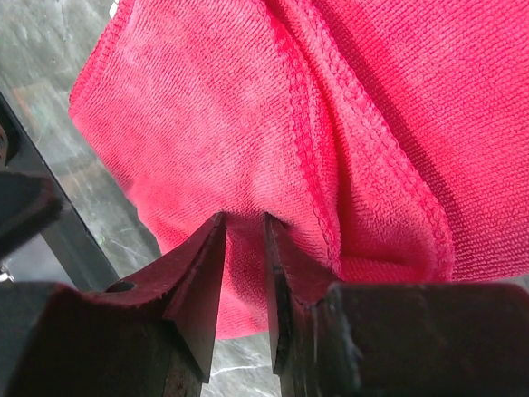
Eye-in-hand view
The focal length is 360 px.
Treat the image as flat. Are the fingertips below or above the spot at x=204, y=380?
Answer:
above
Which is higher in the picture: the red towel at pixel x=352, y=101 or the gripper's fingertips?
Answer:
the red towel at pixel x=352, y=101
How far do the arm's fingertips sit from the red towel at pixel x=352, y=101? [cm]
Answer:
7.0 centimeters
